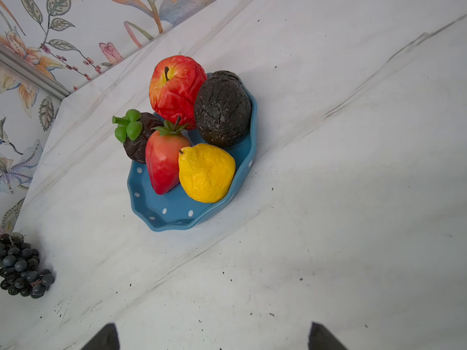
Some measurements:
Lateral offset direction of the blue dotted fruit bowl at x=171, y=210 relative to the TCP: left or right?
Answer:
left
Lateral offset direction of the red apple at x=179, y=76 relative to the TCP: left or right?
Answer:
left
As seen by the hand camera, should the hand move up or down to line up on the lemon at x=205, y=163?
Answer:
up
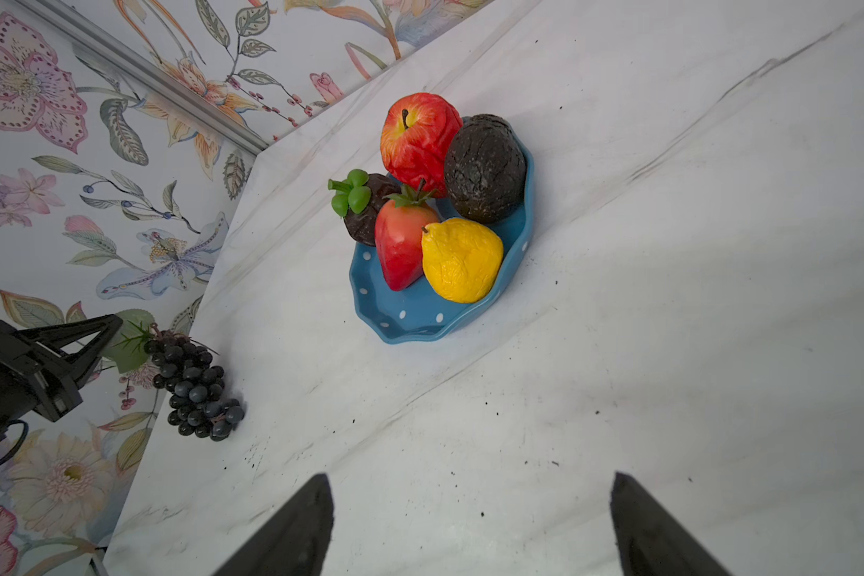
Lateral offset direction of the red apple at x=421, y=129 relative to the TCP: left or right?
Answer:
left
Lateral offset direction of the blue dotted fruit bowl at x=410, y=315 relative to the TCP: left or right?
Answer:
left
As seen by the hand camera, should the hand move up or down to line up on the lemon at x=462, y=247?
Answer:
up
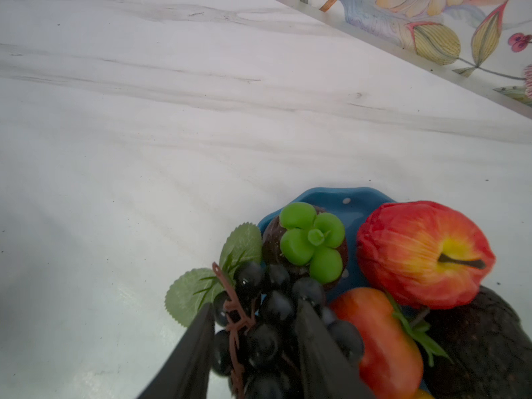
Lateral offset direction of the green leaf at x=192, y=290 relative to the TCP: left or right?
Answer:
left
